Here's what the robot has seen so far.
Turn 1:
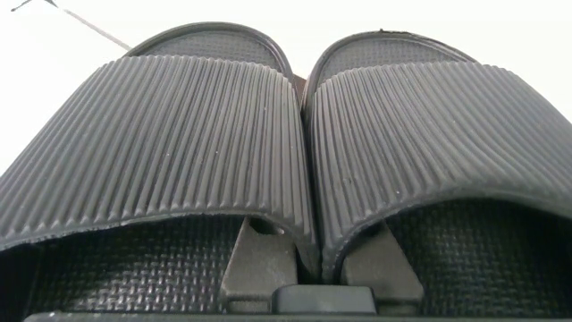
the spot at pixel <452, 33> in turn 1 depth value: 14.6 inches
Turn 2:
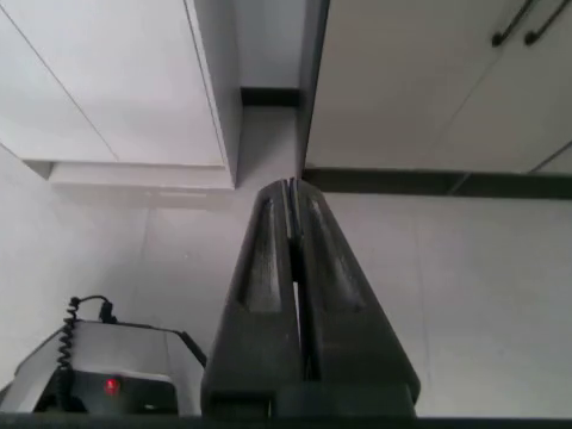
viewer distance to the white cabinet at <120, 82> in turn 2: 27.6 inches
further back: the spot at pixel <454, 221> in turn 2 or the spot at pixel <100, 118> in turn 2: the spot at pixel <454, 221> in turn 2
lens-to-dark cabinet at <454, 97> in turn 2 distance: 29.0 inches
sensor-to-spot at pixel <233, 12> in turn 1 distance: 16.5 inches
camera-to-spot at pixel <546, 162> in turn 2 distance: 37.8 inches
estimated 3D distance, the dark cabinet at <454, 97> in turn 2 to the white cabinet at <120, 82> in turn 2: 24.5 inches
